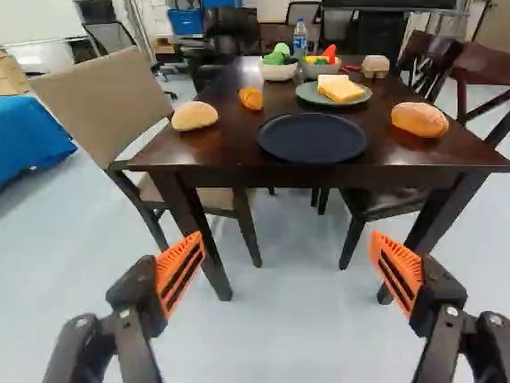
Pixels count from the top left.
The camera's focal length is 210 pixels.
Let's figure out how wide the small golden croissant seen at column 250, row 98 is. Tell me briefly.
Roughly 75 mm.

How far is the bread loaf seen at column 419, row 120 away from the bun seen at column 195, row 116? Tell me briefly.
I get 527 mm.

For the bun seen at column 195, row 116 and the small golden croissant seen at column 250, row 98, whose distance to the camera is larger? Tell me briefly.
Looks like the small golden croissant.

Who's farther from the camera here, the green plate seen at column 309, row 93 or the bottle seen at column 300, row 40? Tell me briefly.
It would be the bottle.

